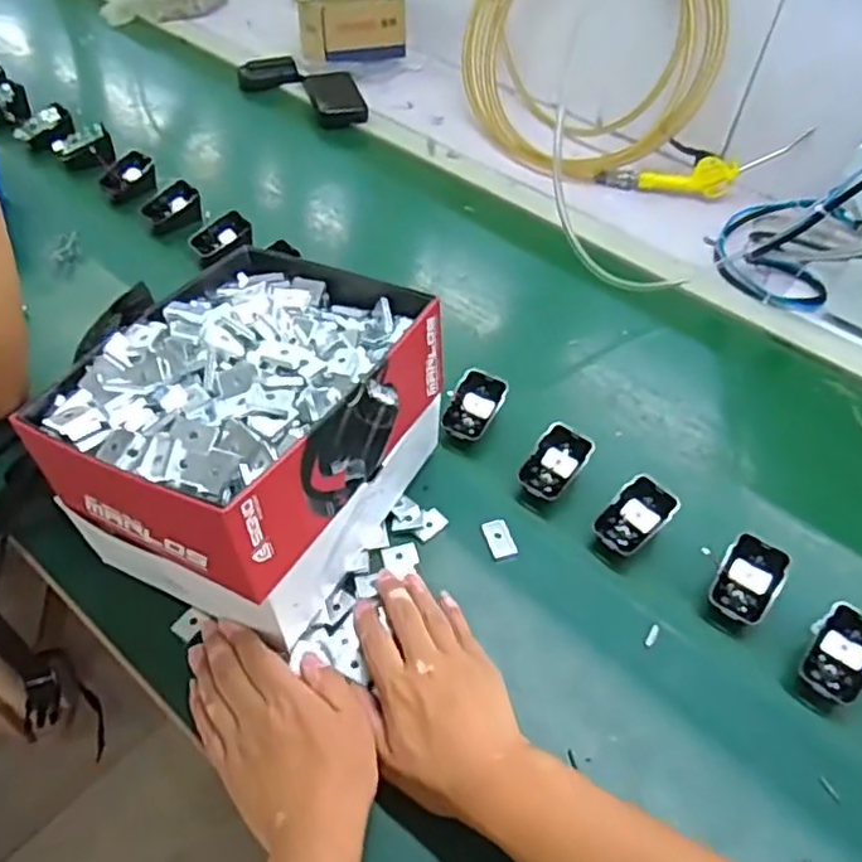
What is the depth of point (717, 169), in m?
0.979
